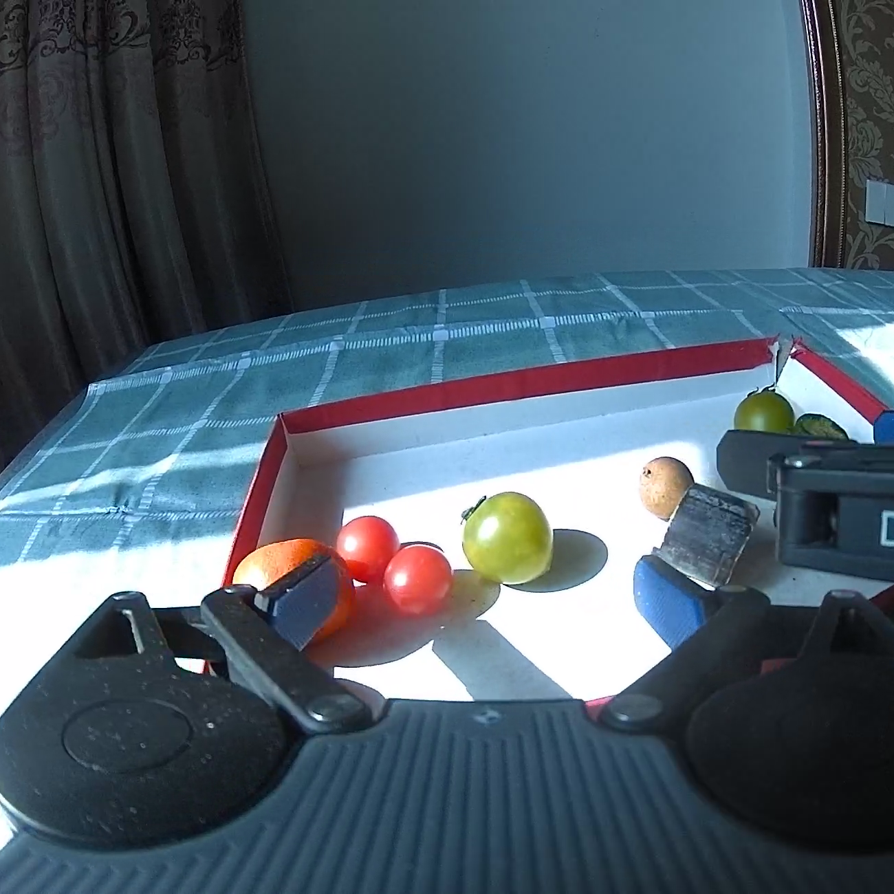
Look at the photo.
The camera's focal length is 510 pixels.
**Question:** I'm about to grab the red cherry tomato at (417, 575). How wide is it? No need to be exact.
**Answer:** 1 inch

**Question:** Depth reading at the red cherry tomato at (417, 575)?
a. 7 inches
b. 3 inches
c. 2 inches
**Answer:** a

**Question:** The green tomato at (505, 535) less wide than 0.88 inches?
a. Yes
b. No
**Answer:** b

